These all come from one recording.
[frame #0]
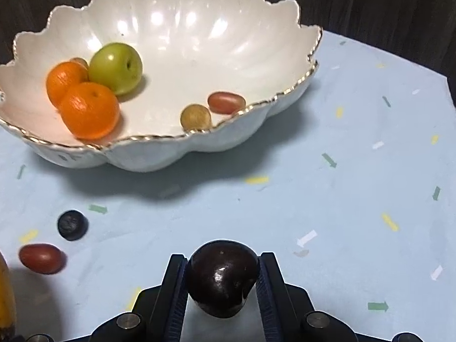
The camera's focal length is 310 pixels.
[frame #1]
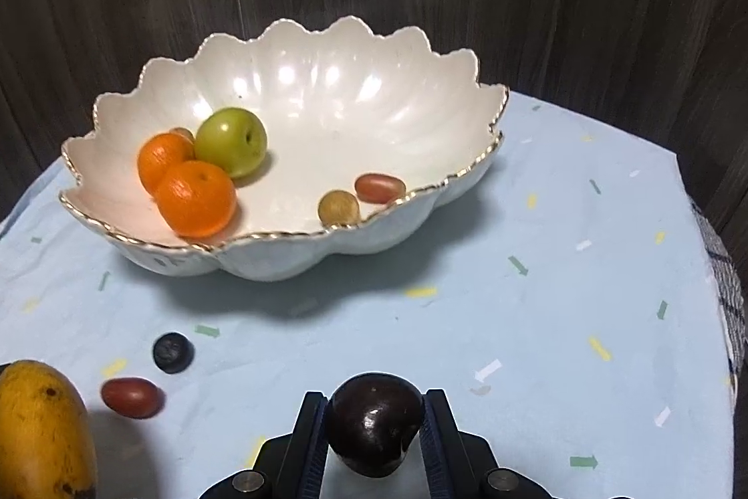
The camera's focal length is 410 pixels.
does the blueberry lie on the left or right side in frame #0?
left
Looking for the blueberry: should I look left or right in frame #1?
left
